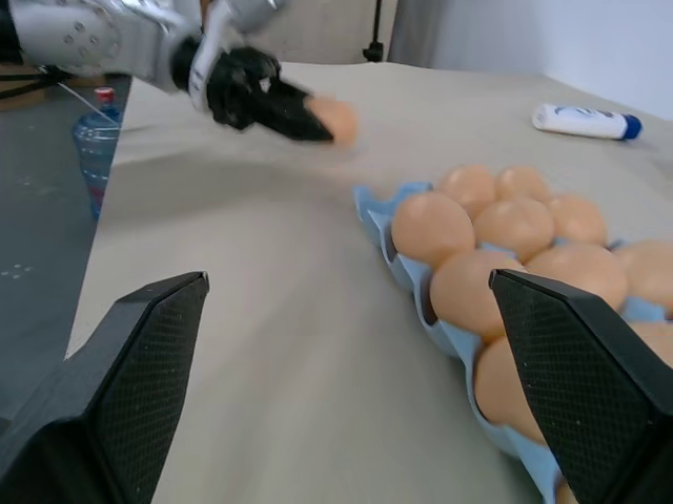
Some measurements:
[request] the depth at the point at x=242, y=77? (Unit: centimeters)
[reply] 30.1 cm
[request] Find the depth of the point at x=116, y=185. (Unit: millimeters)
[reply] 307 mm
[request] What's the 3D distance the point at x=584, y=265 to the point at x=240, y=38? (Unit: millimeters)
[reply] 278 mm
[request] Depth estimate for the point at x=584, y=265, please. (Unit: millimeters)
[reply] 184 mm
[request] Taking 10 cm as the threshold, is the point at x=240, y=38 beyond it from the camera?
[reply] Yes
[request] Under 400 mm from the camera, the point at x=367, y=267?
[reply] Yes
